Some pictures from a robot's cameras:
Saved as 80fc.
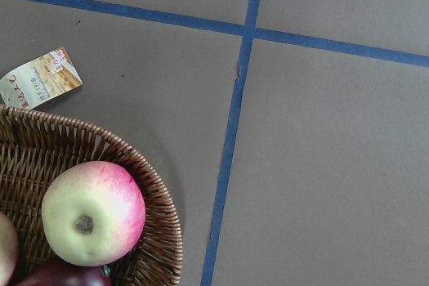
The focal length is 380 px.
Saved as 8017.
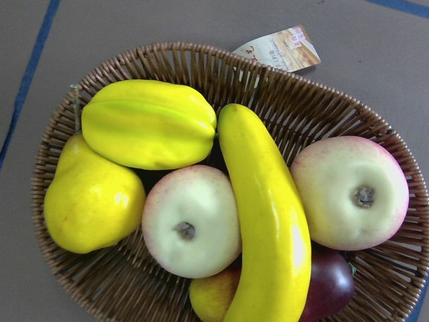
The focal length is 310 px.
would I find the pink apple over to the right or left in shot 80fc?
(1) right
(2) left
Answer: 2
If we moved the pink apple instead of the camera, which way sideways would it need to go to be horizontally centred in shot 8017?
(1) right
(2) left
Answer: 2
